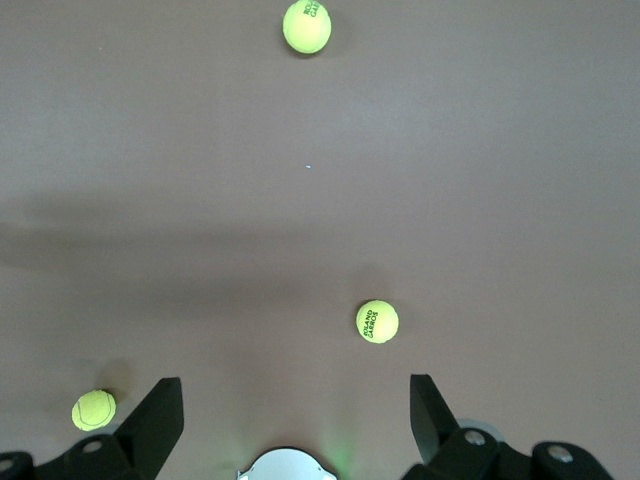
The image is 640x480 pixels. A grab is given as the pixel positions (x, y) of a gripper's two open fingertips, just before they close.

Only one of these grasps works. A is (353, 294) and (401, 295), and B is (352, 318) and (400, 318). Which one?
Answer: B

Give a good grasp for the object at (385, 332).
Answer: [[351, 326], [401, 310]]

